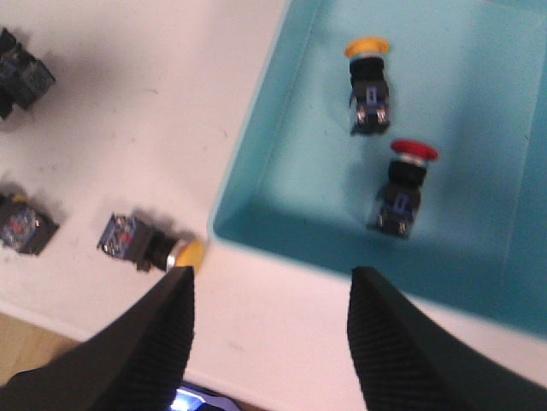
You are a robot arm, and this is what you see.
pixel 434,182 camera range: 38.1 centimetres.
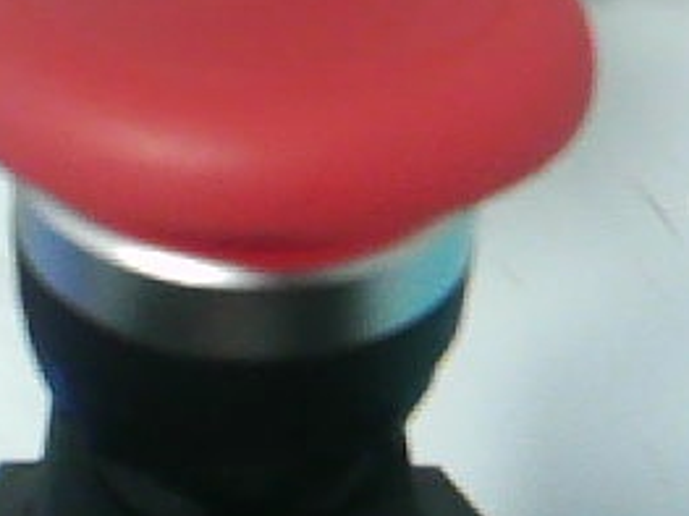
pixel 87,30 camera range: 7.3 centimetres.
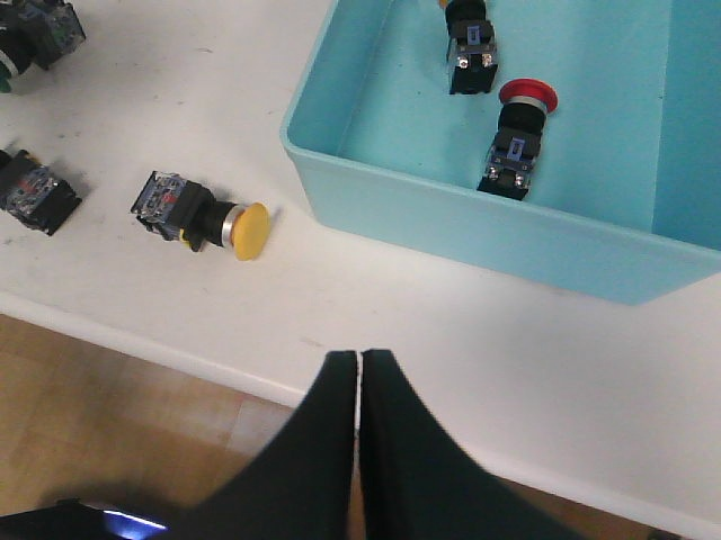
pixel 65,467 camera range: 104.0 centimetres.
